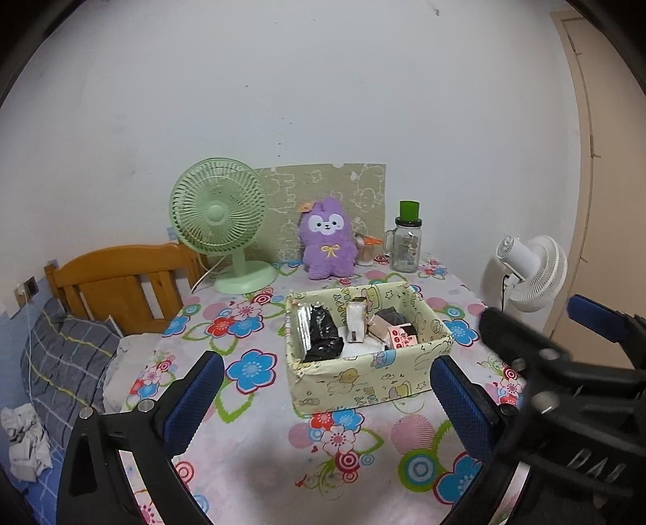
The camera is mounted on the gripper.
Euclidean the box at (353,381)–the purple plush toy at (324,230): 43.1 centimeters
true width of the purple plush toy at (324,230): 12.5 centimeters
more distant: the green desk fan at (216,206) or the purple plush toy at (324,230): the purple plush toy
